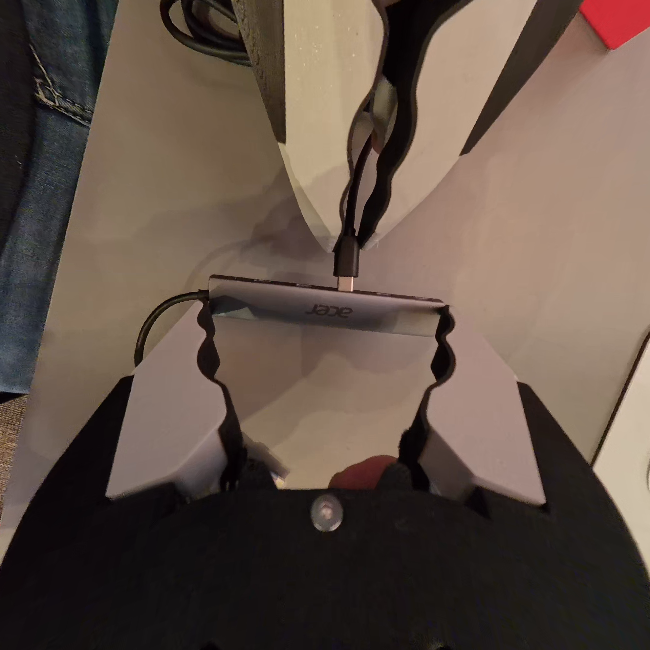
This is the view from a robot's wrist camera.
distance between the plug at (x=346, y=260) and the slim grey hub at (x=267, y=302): 0.045 m
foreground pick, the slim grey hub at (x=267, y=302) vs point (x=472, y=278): the slim grey hub at (x=267, y=302)
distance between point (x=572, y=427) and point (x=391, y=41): 0.275 m
